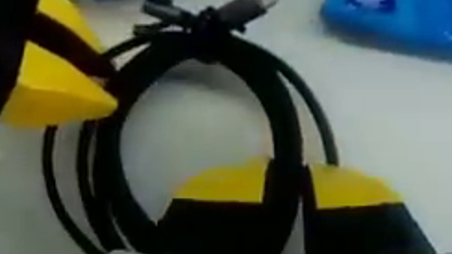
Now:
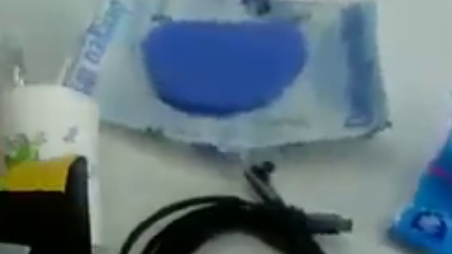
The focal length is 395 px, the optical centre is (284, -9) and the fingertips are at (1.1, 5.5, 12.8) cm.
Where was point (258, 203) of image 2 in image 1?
[160, 25]
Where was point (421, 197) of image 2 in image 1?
out of view
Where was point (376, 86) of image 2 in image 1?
out of view
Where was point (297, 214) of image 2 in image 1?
[207, 15]
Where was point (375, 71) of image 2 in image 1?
out of view
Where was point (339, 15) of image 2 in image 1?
out of view
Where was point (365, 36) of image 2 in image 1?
out of view
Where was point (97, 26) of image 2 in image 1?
out of view
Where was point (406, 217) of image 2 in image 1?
out of view
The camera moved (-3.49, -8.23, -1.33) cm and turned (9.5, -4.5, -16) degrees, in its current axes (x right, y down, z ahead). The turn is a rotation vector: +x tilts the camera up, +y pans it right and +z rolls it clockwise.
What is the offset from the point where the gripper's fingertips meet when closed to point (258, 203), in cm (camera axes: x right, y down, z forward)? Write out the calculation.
In image 1: (160, 25)
Lens distortion: too large to triangulate
Depth by eye ≈ 18.8 cm
Right of the camera ≈ -1.4 cm
Down from the camera ≈ 11.3 cm
Offset = (right, down, depth) − fingertips = (-1.4, 11.3, 18.8) − (1.1, 5.5, 12.8) = (-2.5, 5.8, 6.0) cm
Between the fingers? no
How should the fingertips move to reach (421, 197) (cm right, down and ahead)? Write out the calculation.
In image 1: out of view, so can't triangulate
Depth by eye ≈ 18.0 cm
Right of the camera ≈ 7.3 cm
Down from the camera ≈ 11.0 cm
Offset = (right, down, depth) − fingertips = (7.3, 11.0, 18.0) − (1.1, 5.5, 12.8) = (6.2, 5.5, 5.2) cm
Between the fingers? no
